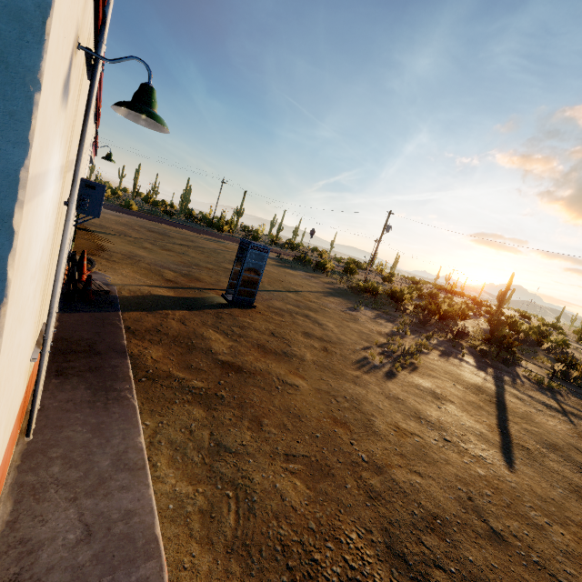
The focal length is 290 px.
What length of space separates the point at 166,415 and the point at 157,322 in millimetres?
3909

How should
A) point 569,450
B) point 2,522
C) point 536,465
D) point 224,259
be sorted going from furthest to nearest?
point 224,259
point 569,450
point 536,465
point 2,522

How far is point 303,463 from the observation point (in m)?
4.72

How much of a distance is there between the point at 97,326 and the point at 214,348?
2.75 metres

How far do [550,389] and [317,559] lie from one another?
18045 millimetres

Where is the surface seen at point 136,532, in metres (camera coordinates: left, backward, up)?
(1.60, -3.02, -2.50)

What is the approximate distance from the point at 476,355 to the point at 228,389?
17.6 meters

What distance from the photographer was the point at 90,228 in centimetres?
1889

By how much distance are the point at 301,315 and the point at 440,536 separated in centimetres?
1045

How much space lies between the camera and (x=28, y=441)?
3600 mm

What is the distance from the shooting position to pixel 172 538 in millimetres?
3121

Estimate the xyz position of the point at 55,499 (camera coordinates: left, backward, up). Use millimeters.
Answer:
(2490, -3070, -2202)

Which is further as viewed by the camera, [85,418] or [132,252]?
[132,252]

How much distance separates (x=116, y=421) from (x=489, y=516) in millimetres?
6170

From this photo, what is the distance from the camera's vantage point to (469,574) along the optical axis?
372 centimetres

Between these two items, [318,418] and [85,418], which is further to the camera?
[318,418]

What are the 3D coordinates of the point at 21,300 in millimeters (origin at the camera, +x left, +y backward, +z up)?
(1784, -1926, -63)

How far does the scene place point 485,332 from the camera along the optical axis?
2802 centimetres

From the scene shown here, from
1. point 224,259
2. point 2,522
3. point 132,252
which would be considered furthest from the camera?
point 224,259

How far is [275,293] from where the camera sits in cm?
1695

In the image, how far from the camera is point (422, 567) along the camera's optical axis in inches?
142

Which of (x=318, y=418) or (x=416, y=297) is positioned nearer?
(x=318, y=418)

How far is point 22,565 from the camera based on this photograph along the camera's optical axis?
250 cm
